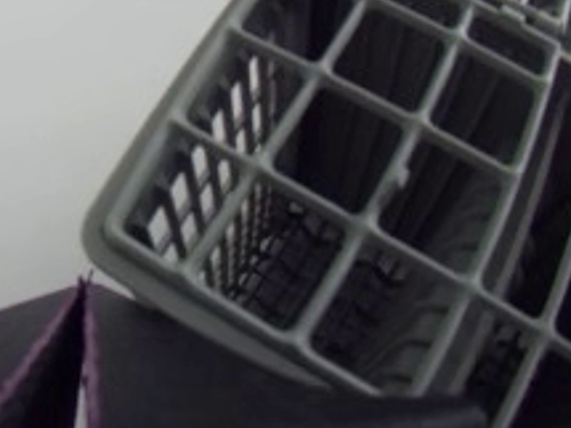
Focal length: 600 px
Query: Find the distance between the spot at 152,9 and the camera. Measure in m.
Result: Its depth is about 0.257m.
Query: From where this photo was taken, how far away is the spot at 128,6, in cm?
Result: 25.7cm or so.
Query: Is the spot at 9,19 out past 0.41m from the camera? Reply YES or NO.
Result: NO
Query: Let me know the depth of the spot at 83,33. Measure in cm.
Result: That's 24.9cm.
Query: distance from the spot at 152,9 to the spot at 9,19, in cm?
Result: approx 7.0cm
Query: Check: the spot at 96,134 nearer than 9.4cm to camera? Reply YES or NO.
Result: NO
